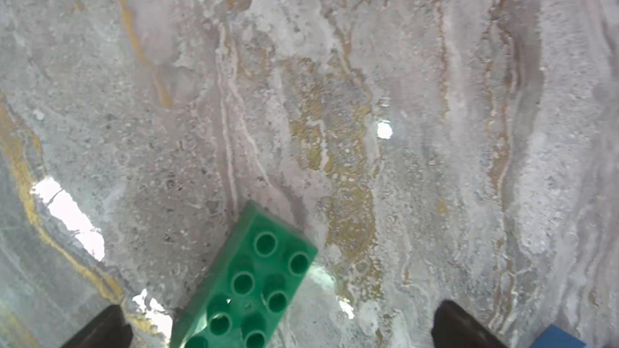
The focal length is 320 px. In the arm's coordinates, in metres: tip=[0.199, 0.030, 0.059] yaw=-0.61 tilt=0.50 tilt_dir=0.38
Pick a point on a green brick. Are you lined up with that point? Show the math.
Green brick: at (224, 328)
Where the gripper would land: (259, 269)
Error right in the image: about -0.014 m
Error up in the image: about -0.018 m
Image right, in the arm's axes = (cos(yaw), sin(yaw)) = (cos(-0.61), sin(-0.61)) = (0.820, -0.573)
Image up, in the arm's axes = (-sin(yaw), cos(yaw)) = (0.573, 0.820)
Move = error right * image right + error up * image up = -0.014 * (0.820, -0.573) + (-0.018) * (0.573, 0.820) = (-0.022, -0.007) m
New position = tip + move = (0.199, 0.030) + (-0.022, -0.007) = (0.177, 0.023) m
Length of the move = sqrt((-0.022)^2 + (-0.007)^2) = 0.023 m
Lined up (within 0.02 m)? 0.023 >= 0.02, so no
